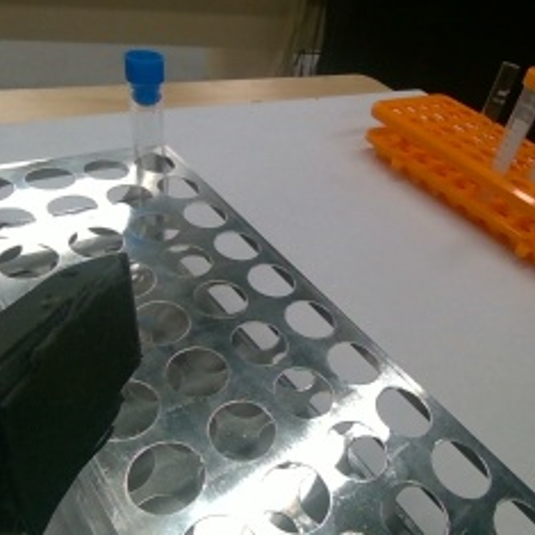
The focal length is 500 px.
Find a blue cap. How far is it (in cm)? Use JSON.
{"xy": [144, 67], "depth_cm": 20.0}
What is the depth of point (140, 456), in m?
0.126
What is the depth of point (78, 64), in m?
1.500
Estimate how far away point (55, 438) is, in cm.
6.6
